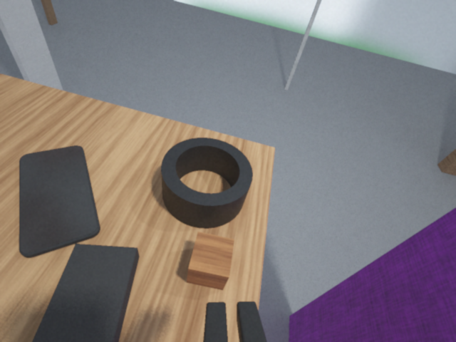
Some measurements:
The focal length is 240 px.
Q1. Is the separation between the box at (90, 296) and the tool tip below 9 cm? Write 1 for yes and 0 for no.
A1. 0

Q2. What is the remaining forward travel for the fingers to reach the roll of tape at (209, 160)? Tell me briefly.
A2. Still 21.9 cm.

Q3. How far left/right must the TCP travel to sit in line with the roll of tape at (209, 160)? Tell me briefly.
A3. Close to 1.7 cm to the left.

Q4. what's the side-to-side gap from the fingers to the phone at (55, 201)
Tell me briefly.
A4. Close to 18.5 cm to the left.

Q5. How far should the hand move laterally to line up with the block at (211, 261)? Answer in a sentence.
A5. My estimate is 1.2 cm to the left.

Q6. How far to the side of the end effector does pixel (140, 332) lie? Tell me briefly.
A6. Roughly 7.3 cm to the left.

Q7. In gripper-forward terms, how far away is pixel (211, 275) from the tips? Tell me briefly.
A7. 10.4 cm ahead.

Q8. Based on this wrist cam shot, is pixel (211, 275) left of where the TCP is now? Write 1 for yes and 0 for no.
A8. 1

